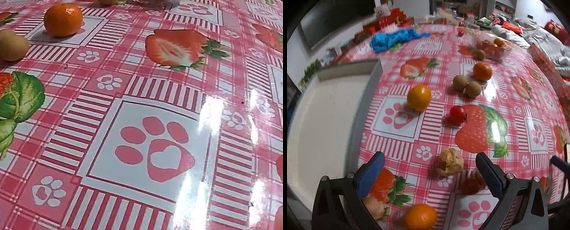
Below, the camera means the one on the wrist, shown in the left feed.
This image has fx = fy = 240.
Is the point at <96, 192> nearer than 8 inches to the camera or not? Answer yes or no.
yes

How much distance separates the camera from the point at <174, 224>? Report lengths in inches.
4.3 inches

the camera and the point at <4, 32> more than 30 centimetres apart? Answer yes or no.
no

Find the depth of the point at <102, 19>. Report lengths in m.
0.253 metres

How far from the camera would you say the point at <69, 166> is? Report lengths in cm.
12.6 centimetres

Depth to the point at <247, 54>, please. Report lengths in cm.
23.5 centimetres

